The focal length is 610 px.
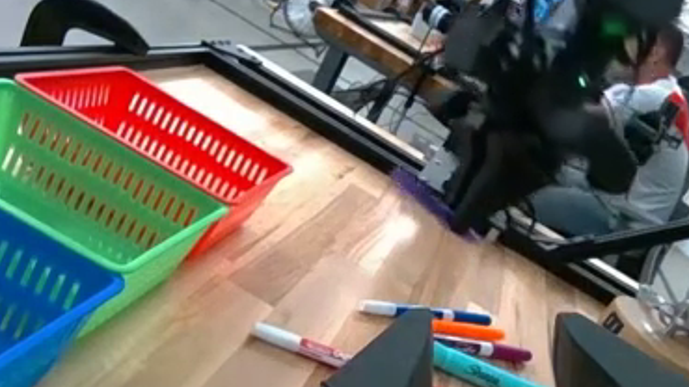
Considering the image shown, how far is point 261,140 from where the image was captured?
67.4 centimetres

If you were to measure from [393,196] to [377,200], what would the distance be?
0.044 meters

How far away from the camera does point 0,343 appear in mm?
296

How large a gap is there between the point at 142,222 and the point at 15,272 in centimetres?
11.0

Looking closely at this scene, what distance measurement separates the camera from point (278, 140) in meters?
0.699

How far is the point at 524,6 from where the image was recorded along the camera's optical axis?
0.394 metres

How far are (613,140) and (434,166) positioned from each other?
42.0 centimetres

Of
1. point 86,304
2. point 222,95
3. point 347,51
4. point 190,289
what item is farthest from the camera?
point 347,51

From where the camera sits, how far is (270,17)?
5.057m

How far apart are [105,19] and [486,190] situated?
1.412 feet

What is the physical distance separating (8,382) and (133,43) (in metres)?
0.474

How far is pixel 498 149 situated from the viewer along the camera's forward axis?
40.8 cm

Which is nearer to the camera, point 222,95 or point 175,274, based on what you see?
point 175,274

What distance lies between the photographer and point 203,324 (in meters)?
0.371

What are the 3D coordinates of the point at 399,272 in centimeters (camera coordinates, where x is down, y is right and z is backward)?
(7.2, 5.1, -54.7)

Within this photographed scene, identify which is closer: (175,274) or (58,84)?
(175,274)

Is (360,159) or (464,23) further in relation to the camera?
(360,159)

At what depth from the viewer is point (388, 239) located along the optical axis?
23.64 inches

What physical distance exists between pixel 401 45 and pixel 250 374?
164.4 centimetres

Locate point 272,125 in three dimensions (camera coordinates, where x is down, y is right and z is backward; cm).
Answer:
(-7.8, -7.9, -73.3)

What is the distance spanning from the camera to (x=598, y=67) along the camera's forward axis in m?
0.401

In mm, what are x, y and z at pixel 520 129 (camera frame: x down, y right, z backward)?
(-44, 120, -402)

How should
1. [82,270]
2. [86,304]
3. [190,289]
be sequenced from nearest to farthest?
[86,304] < [82,270] < [190,289]
